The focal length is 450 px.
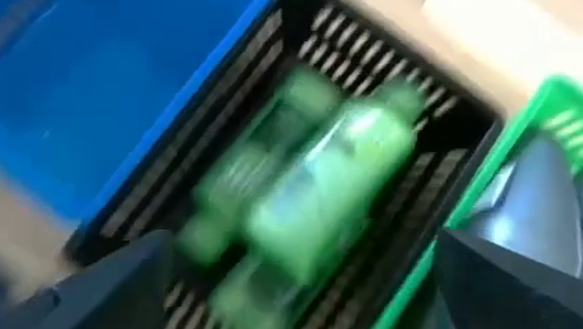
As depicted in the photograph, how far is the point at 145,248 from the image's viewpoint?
0.301 ft

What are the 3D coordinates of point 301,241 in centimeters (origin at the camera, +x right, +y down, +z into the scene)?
(0.4, 3.1, 18.5)

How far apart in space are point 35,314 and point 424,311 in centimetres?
15.6

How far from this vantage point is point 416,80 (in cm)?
21.2

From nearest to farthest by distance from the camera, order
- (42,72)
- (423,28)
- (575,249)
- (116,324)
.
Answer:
(116,324), (575,249), (42,72), (423,28)

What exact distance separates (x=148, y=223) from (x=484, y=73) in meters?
0.203

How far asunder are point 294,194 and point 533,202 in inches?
3.55

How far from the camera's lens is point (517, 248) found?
162mm

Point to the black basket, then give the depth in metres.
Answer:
[288,249], 0.184 metres

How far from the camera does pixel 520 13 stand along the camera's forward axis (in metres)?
0.280

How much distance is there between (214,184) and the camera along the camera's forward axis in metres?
0.203

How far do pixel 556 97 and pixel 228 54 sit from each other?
14.7cm

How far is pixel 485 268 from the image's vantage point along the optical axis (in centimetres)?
9.7

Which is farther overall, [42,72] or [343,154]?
[42,72]

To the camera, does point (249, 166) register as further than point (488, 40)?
No

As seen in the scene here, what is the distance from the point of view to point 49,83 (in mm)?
223

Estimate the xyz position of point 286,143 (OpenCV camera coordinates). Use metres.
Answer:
(-0.003, -0.010, 0.210)

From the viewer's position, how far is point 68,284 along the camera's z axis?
0.240ft
